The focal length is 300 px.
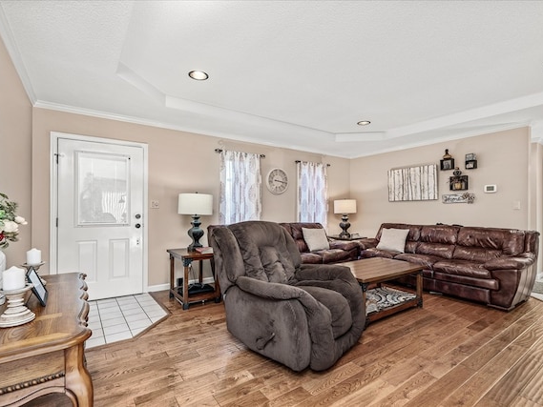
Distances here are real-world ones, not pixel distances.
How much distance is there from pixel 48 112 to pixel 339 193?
196 inches

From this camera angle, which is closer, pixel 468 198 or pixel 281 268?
pixel 281 268

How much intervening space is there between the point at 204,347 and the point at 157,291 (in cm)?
186

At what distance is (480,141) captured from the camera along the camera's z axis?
4.39m

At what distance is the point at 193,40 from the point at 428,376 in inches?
118

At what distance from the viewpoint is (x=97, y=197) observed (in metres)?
3.75

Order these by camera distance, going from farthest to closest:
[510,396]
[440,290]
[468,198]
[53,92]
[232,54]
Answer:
[468,198] → [440,290] → [53,92] → [232,54] → [510,396]

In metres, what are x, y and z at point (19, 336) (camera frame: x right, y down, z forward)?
(-0.93, 0.49, 1.13)

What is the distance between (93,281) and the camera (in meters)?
3.71

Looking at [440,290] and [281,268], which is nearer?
[281,268]

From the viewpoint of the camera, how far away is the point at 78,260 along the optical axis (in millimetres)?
3626

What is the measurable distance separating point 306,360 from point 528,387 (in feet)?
4.75

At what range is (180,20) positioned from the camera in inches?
81.7

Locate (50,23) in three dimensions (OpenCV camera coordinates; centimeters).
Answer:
(-145, -118, 199)

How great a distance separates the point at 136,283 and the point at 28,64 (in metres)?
2.65

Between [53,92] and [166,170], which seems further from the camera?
[166,170]

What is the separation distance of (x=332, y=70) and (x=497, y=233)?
10.7ft

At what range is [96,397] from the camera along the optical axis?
186 cm

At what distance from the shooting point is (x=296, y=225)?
16.6ft

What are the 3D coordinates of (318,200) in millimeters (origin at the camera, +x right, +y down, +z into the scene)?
(938, -59, 5873)

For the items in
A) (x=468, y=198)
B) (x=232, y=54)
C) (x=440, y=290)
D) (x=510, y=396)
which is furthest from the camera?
(x=468, y=198)

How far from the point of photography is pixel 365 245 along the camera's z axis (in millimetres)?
5087

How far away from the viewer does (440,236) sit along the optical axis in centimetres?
449
